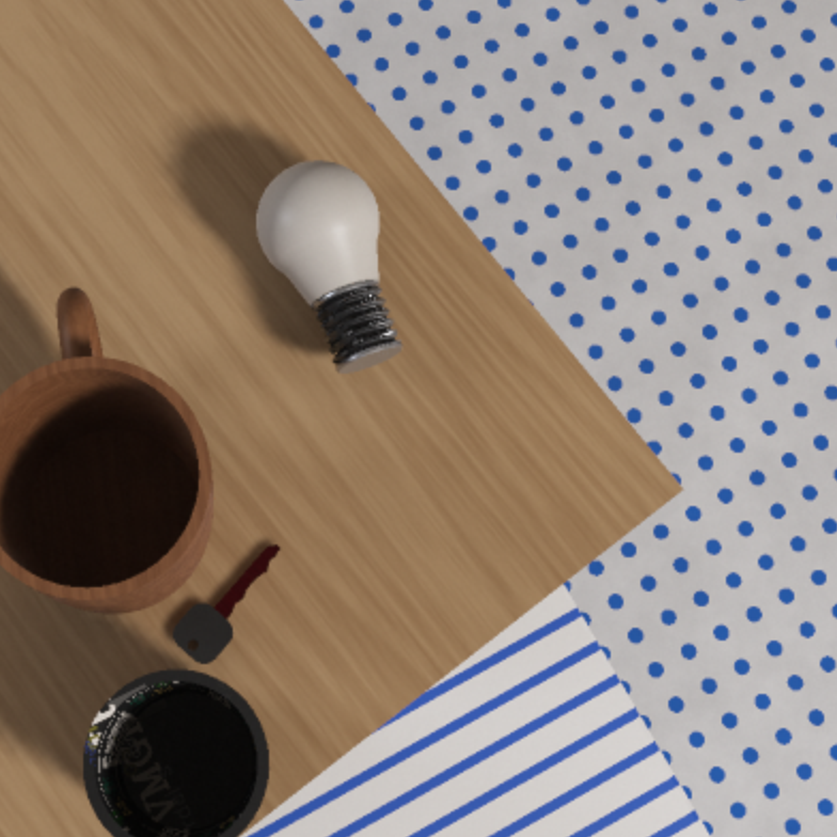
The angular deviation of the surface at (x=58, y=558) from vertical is 90 degrees.
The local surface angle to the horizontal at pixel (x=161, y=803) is 0 degrees.
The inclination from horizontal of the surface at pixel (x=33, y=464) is 86 degrees.
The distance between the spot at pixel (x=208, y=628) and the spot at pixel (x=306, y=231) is 5.7 inches.
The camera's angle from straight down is 12 degrees.
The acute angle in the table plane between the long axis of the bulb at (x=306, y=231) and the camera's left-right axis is 69 degrees.
